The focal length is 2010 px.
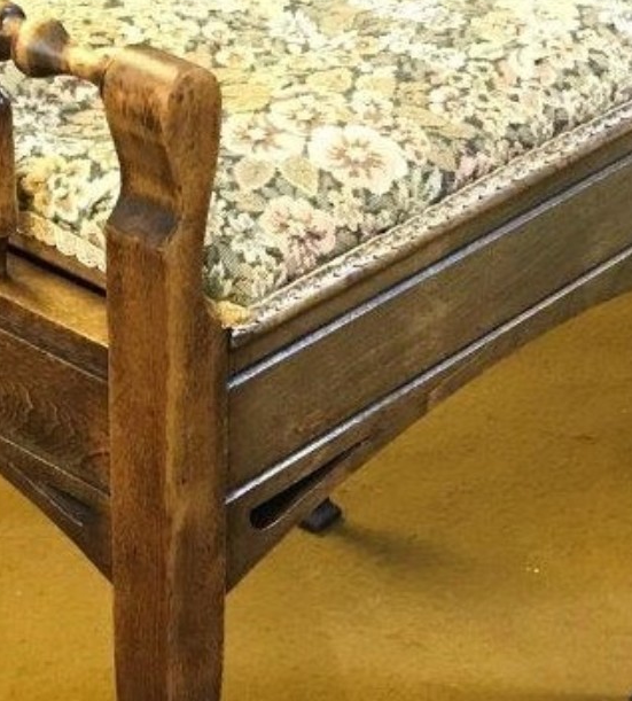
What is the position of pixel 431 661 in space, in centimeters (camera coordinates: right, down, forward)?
(9, 24, 152)

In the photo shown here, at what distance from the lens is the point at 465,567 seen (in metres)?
1.62

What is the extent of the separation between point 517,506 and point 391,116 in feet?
2.50

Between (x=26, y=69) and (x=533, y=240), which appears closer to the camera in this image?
(x=26, y=69)

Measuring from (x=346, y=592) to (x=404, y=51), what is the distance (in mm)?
635

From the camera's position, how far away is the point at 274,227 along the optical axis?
0.91m

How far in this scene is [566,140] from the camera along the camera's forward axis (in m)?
1.06

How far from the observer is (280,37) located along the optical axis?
3.51ft

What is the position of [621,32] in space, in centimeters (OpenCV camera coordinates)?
(16, -17, 110)

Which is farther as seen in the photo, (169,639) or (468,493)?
(468,493)

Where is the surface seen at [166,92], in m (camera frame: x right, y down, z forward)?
(-0.06, -0.10, 0.80)

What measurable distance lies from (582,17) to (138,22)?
0.24 metres

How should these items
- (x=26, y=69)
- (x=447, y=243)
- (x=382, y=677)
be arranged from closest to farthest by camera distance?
(x=26, y=69), (x=447, y=243), (x=382, y=677)

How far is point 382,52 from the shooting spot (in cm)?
105

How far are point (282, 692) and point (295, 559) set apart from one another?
166 mm

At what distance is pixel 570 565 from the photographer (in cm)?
163

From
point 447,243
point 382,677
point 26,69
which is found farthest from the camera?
point 382,677

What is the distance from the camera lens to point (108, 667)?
150 centimetres

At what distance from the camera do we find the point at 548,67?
1.06 m

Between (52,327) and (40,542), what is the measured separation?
2.42ft

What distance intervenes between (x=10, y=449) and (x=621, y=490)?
0.85 meters

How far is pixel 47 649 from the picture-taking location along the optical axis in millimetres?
1515
